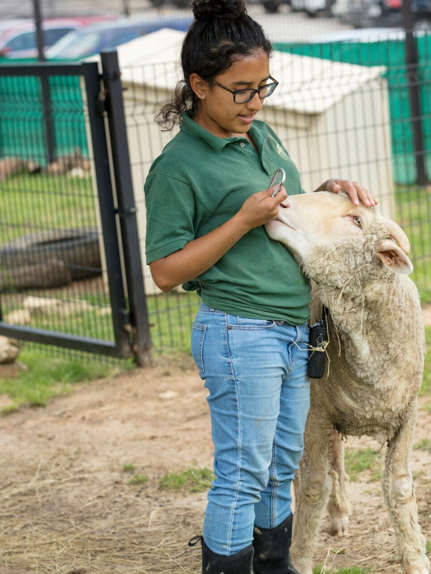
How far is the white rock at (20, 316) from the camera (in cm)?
711.3
